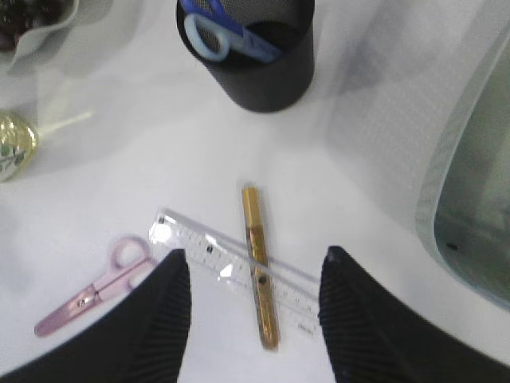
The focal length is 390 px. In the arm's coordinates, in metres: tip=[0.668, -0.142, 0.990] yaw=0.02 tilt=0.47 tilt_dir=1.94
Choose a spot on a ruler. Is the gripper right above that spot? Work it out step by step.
Ruler: at (213, 253)
Spot straight below the gripper: (290, 211)
Gap right in the image ≈ -0.063 m
Gap up in the image ≈ -0.035 m
Image right, in the arm's axes = (cos(yaw), sin(yaw)) = (cos(0.02), sin(0.02)) = (1.000, 0.020)
Image up, in the arm's axes = (-sin(yaw), cos(yaw)) = (-0.020, 1.000)
Move = gap right * image right + gap up * image up = -0.063 * (1.000, 0.020) + (-0.035) * (-0.020, 1.000) = (-0.062, -0.036) m
New position = tip + move = (0.668, -0.142) + (-0.062, -0.036) = (0.606, -0.178) m
Length of the move = sqrt((-0.062)^2 + (-0.036)^2) = 0.072 m
Lined up (within 0.02 m)? 0.072 >= 0.02, so no
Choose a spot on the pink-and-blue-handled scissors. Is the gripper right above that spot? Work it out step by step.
Pink-and-blue-handled scissors: at (115, 282)
Spot straight below the gripper: (290, 211)
Gap right in the image ≈ -0.146 m
Gap up in the image ≈ -0.060 m
Image right, in the arm's axes = (cos(yaw), sin(yaw)) = (cos(0.02), sin(0.02)) = (1.000, 0.020)
Image up, in the arm's axes = (-sin(yaw), cos(yaw)) = (-0.020, 1.000)
Move = gap right * image right + gap up * image up = -0.146 * (1.000, 0.020) + (-0.060) * (-0.020, 1.000) = (-0.145, -0.063) m
New position = tip + move = (0.668, -0.142) + (-0.145, -0.063) = (0.523, -0.205) m
Length of the move = sqrt((-0.145)^2 + (-0.063)^2) = 0.158 m
Lined up (within 0.02 m)? 0.158 >= 0.02, so no
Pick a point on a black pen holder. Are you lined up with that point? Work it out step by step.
Black pen holder: at (260, 87)
Spot straight below the gripper: (290, 211)
Gap right in the image ≈ -0.014 m
Gap up in the image ≈ 0.084 m
Image right, in the arm's axes = (cos(yaw), sin(yaw)) = (cos(0.02), sin(0.02)) = (1.000, 0.020)
Image up, in the arm's axes = (-sin(yaw), cos(yaw)) = (-0.020, 1.000)
Move = gap right * image right + gap up * image up = -0.014 * (1.000, 0.020) + 0.084 * (-0.020, 1.000) = (-0.016, 0.084) m
New position = tip + move = (0.668, -0.142) + (-0.016, 0.084) = (0.652, -0.058) m
Length of the move = sqrt((-0.016)^2 + 0.084^2) = 0.086 m
Lined up (within 0.02 m)? 0.086 >= 0.02, so no
